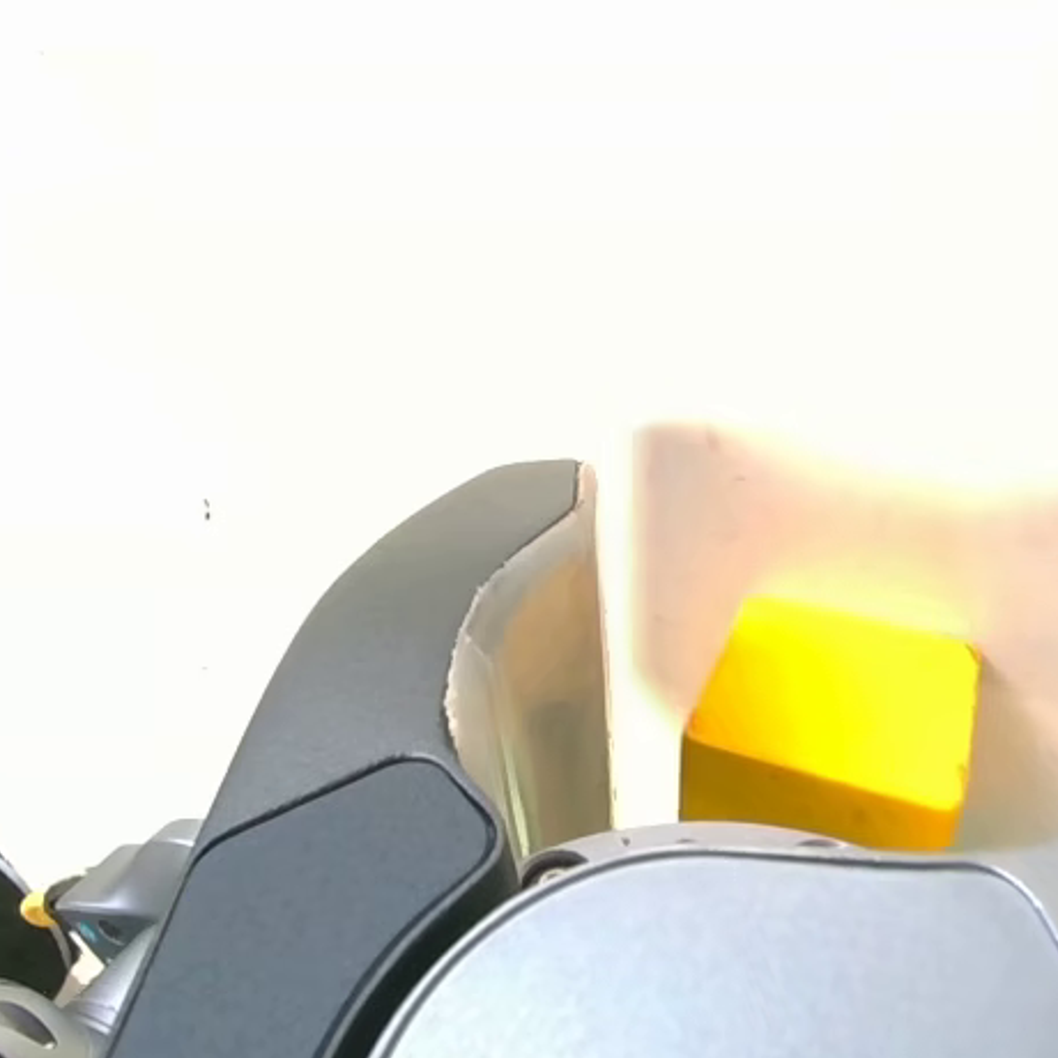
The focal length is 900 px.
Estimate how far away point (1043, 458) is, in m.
0.13
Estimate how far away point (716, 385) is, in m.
0.14
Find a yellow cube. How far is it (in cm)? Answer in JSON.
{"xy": [836, 718], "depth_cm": 13.6}
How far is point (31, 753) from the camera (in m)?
0.33
